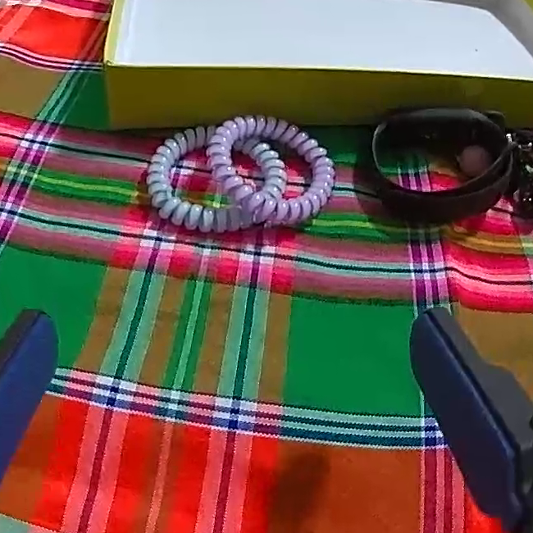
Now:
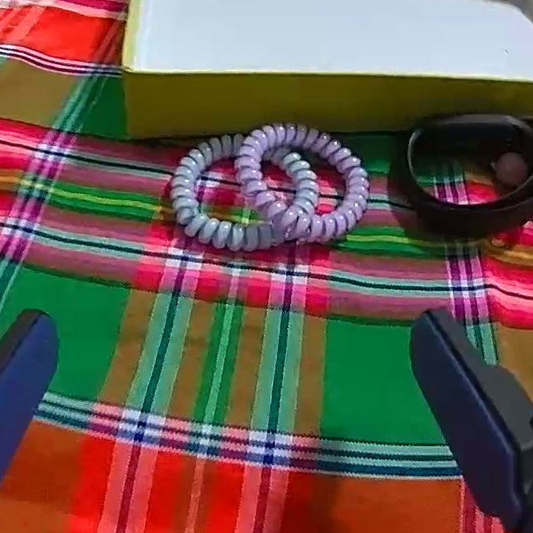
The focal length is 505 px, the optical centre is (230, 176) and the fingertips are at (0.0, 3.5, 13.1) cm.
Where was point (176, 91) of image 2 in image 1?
[154, 84]
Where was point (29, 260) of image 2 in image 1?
[13, 239]
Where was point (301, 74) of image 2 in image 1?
[272, 68]
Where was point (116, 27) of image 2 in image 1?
[101, 27]
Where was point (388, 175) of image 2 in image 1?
[354, 164]
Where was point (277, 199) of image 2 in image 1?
[246, 184]
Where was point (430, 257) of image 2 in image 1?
[393, 241]
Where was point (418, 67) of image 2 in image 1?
[386, 64]
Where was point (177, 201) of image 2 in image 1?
[152, 186]
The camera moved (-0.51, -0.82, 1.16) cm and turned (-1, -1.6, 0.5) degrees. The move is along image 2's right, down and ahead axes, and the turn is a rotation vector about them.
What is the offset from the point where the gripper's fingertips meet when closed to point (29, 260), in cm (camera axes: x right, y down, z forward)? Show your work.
In image 1: (13, 239)
Lens distortion: large, but it has little effect on this depth
With the camera's turn undone = (13, 239) rotated by (1, 1.6, -0.5) degrees = (30, 231)
Parallax in y = 231 − 260 = -29 px
Pixels from centre = 231 − 176 = 55 px
Depth = (focal length × move down − pixels from centre × move ahead) / parallax = (505 × (-0.82) − 55 × 1.16) / (-29) = (-414.1 − 63.8) / (-29) = -477.9 / (-29) = 16.5 cm
Right of the camera ≈ -7.0 cm
Down from the camera ≈ 2.9 cm
From the fingertips = (right, down, depth) − fingertips = (-7.0, 2.9, 16.5) − (0.0, 3.5, 13.1) = (-7.0, -0.6, 3.4) cm
Would the fingertips close on that exact spot? no
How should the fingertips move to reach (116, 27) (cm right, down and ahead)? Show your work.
In image 1: (101, 27)
Lens distortion: small
With the camera's turn undone = (101, 27) rotated by (1, 1.6, -0.5) degrees = (114, 19)
Parallax in y = 19 − 27 = -8 px, too small to triangulate
Estimated depth ≈ 26.6 cm
Right of the camera ≈ -6.3 cm
Down from the camera ≈ -8.3 cm
From the fingertips = (right, down, depth) − fingertips = (-6.3, -8.3, 26.6) − (0.0, 3.5, 13.1) = (-6.3, -11.8, 13.5) cm
Would the fingertips close on that exact spot? no
